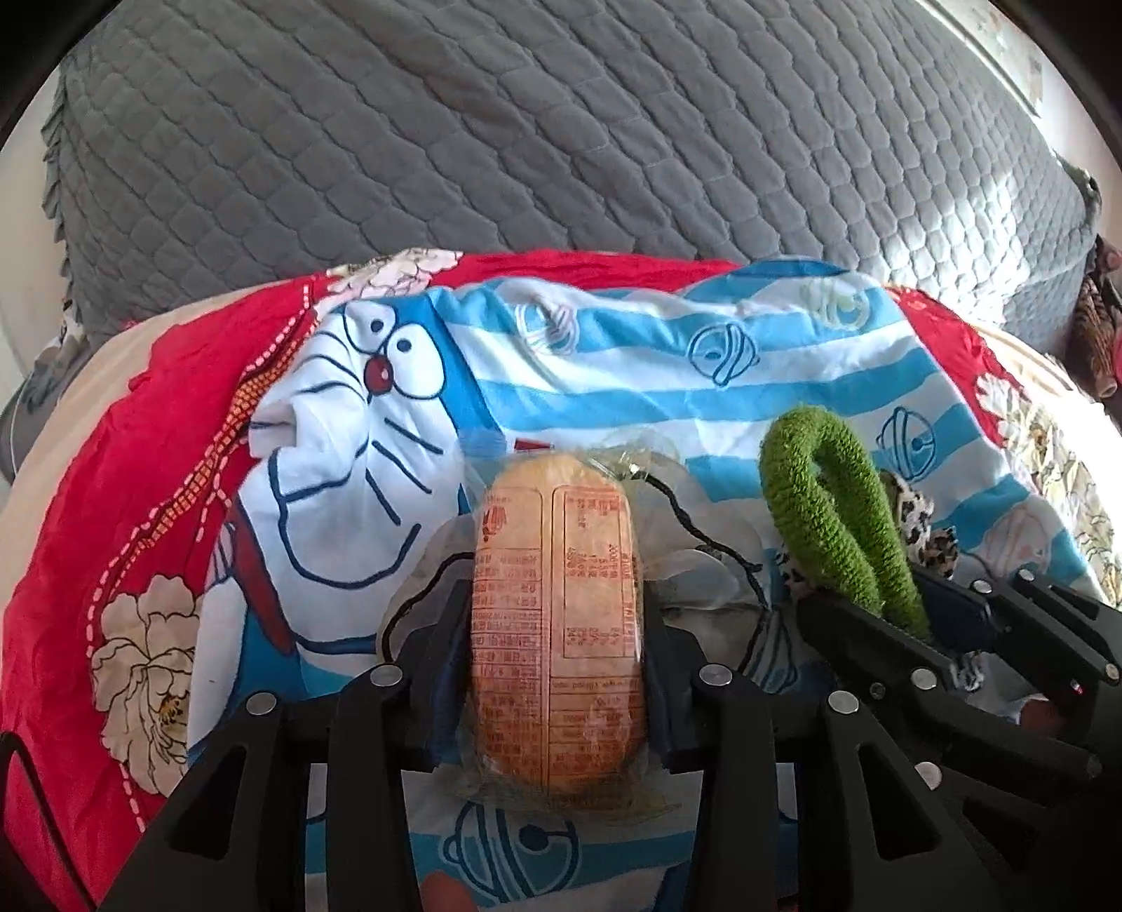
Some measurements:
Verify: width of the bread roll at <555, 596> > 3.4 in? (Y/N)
N
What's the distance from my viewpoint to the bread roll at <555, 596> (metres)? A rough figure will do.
0.09 m
